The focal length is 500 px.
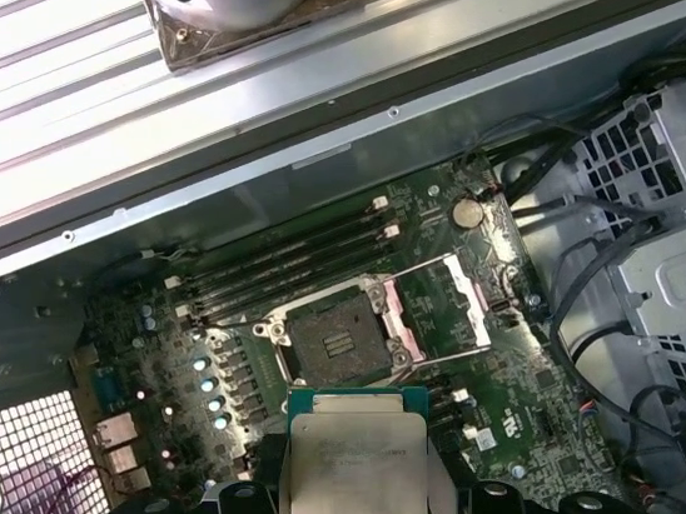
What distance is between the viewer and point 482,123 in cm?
28.3

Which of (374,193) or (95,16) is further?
(95,16)

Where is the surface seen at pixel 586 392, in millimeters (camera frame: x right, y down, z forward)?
(163, 91, 334)

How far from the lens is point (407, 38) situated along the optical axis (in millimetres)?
379

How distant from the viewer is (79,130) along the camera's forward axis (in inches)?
14.72

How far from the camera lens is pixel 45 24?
0.38m

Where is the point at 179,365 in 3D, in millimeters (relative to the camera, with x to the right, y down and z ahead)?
(-111, 74, 333)

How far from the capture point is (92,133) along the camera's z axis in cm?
37.4

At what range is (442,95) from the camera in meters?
0.20

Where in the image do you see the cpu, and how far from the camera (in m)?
(357, 477), 0.153 m

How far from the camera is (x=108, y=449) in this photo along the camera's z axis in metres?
0.30

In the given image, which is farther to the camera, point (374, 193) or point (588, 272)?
point (374, 193)

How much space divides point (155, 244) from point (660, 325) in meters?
0.28

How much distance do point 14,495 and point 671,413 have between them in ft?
1.32

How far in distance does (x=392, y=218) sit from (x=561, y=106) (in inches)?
5.31

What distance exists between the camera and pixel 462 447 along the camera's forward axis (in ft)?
1.05

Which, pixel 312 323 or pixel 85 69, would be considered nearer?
pixel 312 323

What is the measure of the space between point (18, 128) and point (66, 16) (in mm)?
96
